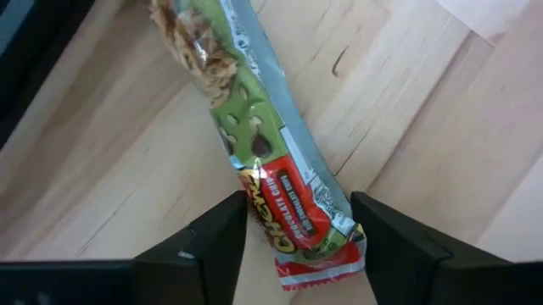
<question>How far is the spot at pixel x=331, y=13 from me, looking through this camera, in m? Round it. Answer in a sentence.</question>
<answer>The estimated depth of the spot at pixel x=331, y=13 from the camera is 0.10 meters.</answer>
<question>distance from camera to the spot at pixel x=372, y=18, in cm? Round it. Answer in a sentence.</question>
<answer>The depth of the spot at pixel x=372, y=18 is 11 centimeters.</answer>
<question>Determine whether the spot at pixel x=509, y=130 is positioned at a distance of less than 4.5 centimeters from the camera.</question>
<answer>No.</answer>
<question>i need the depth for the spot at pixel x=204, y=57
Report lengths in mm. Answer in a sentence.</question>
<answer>In camera coordinates, the spot at pixel x=204, y=57 has a depth of 82 millimeters.</answer>
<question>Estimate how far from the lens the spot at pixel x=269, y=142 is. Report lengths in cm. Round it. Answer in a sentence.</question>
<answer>The spot at pixel x=269, y=142 is at a depth of 9 centimeters.</answer>
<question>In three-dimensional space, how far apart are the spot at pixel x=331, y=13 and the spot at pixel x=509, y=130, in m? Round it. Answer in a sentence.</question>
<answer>The real-world distance between the spot at pixel x=331, y=13 and the spot at pixel x=509, y=130 is approximately 0.09 meters.</answer>
